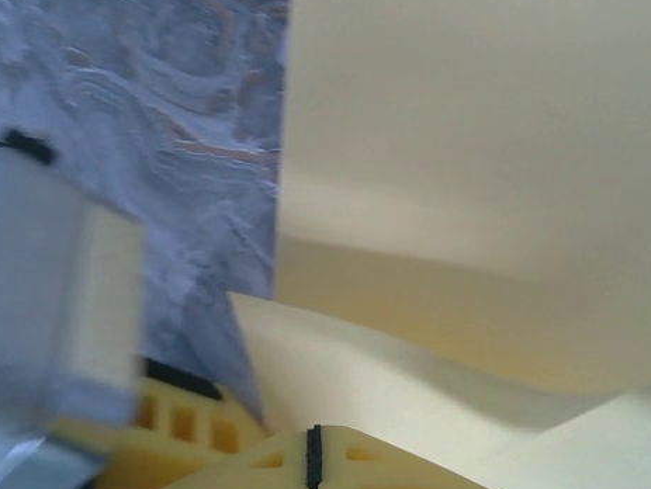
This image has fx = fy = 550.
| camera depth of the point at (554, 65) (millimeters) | 107 |
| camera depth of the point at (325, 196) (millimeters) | 138 |
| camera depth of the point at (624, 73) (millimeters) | 102 |
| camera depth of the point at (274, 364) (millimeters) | 153 |
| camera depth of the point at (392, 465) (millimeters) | 76 |
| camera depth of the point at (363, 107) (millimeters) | 129 |
